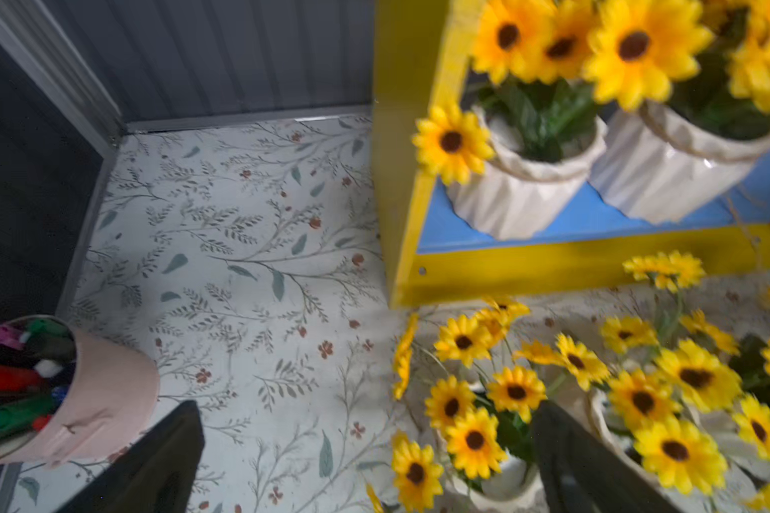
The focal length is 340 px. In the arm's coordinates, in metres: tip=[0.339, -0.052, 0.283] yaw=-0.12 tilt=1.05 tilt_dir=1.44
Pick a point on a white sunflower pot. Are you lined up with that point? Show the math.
White sunflower pot: at (668, 166)
Going straight down, the gripper lands at: (359, 448)
Gap right in the picture ≈ 0.214 m
Gap up in the picture ≈ 0.151 m
Picture right, in the arm's axes = (cos(yaw), sin(yaw)) = (cos(-0.12), sin(-0.12)) = (0.993, -0.120)
Picture up, in the arm's axes = (-sin(yaw), cos(yaw)) = (0.120, 0.993)
Move = gap right × picture right + gap up × picture up = 0.214 × (0.993, -0.120) + 0.151 × (0.120, 0.993) = (0.231, 0.124) m
Target = tip + move = (0.339, -0.052) + (0.231, 0.124) = (0.570, 0.072) m
Distance to move = √(0.231² + 0.124²) = 0.262 m
Lined up (within 0.02 m)? 0.262 ≥ 0.02, so no
